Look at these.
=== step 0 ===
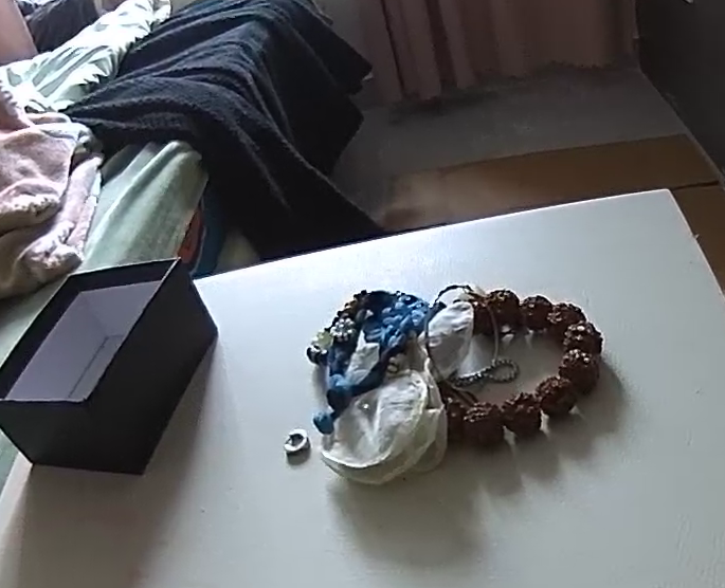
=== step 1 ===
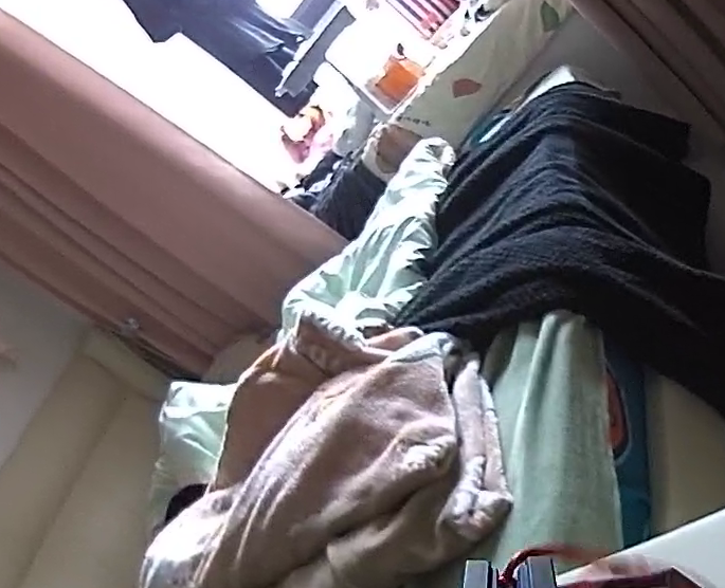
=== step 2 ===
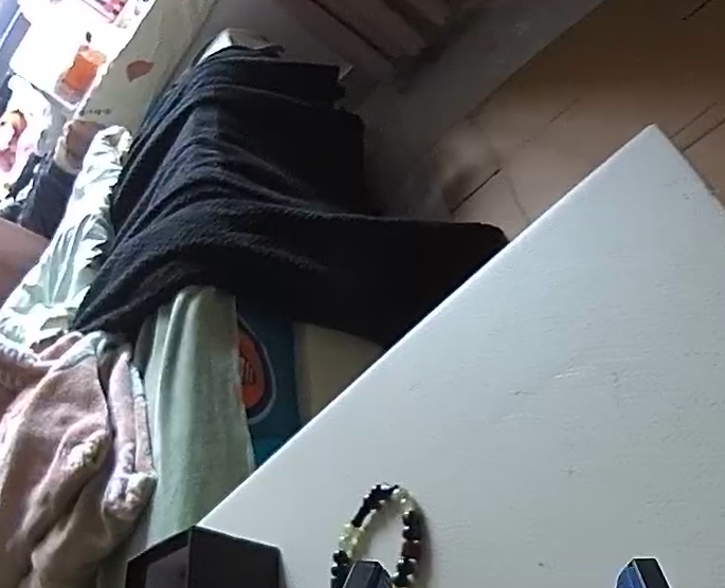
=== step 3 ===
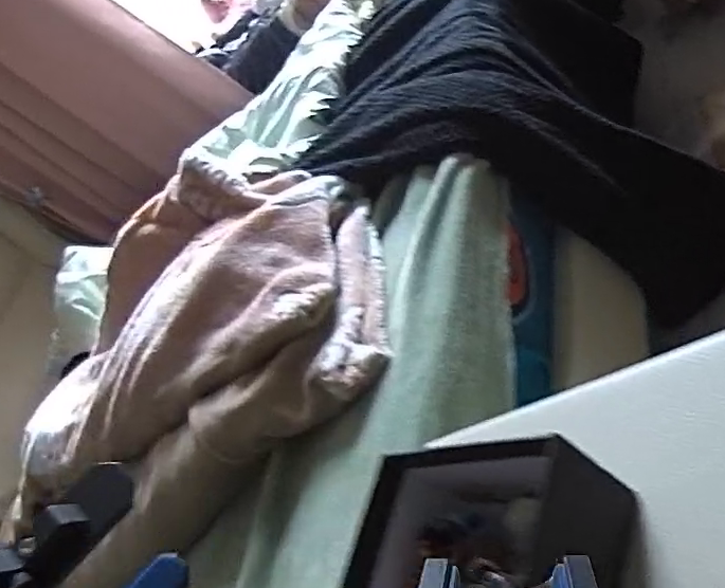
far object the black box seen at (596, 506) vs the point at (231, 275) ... The point at (231, 275)
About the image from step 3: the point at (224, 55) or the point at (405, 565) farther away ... The point at (224, 55)
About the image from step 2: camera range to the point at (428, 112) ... 143.0 cm
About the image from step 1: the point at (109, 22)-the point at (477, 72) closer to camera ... The point at (477, 72)
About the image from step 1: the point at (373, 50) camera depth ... 224.2 cm
